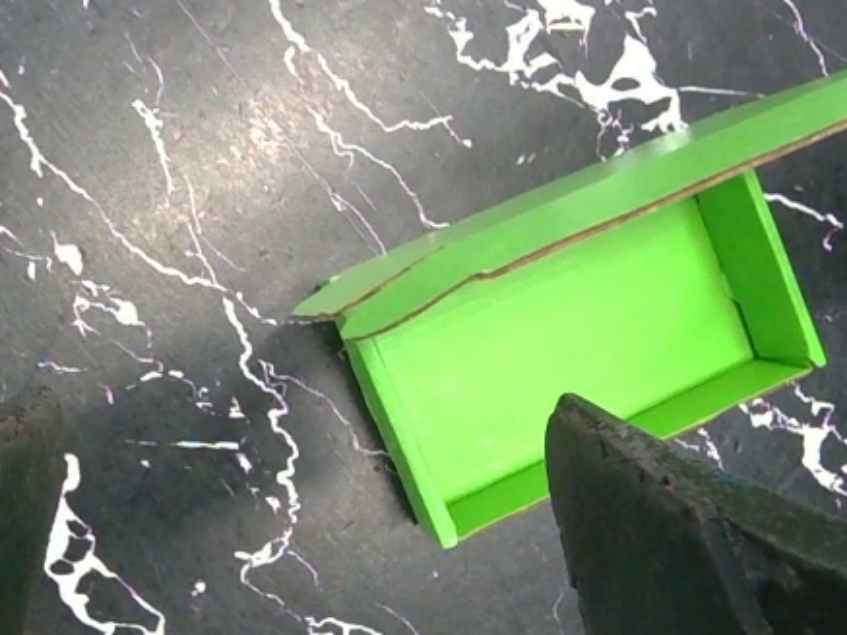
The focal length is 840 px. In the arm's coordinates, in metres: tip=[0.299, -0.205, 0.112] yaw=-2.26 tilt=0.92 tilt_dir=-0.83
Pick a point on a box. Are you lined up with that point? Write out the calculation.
Box: at (607, 291)
Going straight down, the gripper lands at: (249, 379)
Gap right in the picture ≈ 0.111 m
Gap up in the picture ≈ 0.026 m
Picture right, in the arm's axes = (cos(yaw), sin(yaw)) = (cos(-2.26), sin(-2.26)) = (-0.636, -0.772)
Picture up, in the arm's axes = (-sin(yaw), cos(yaw)) = (0.772, -0.636)
Move = gap right · picture right + gap up · picture up = 0.111 · (-0.636, -0.772) + 0.026 · (0.772, -0.636) = (-0.051, -0.102) m
New position = tip + move = (0.299, -0.205) + (-0.051, -0.102) = (0.248, -0.307) m
Distance to move = √((-0.051)² + (-0.102)²) = 0.114 m
Lined up (within 0.02 m)? 0.114 ≥ 0.02, so no
